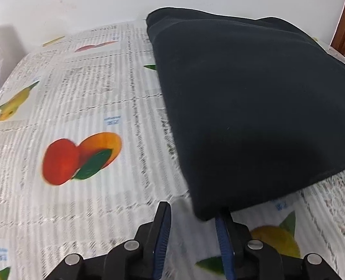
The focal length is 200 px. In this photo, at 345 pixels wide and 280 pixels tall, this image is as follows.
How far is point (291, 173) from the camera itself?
0.118 metres

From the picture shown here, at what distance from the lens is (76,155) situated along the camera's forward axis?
166 mm

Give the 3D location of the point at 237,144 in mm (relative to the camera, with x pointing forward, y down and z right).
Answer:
(129, 3, 43)

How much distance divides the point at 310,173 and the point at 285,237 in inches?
2.00

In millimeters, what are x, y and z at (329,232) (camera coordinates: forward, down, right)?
(113, 75, 128)

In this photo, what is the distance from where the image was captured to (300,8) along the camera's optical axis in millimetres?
386

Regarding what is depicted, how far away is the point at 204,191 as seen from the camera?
0.114m

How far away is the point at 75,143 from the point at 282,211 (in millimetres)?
191

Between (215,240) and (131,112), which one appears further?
(131,112)

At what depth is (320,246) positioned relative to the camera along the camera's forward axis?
10.8cm

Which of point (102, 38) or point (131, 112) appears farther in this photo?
point (102, 38)

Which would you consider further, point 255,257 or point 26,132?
point 26,132

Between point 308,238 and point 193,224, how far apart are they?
0.094m

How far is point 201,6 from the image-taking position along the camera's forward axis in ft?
1.273

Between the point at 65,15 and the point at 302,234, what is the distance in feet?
1.825

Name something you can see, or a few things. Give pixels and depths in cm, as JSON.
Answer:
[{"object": "folded black garment", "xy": [260, 114], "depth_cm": 14.2}, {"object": "fruit-print cloth", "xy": [73, 114], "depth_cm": 20.2}]

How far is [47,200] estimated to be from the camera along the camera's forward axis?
138mm

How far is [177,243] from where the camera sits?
0.117 metres
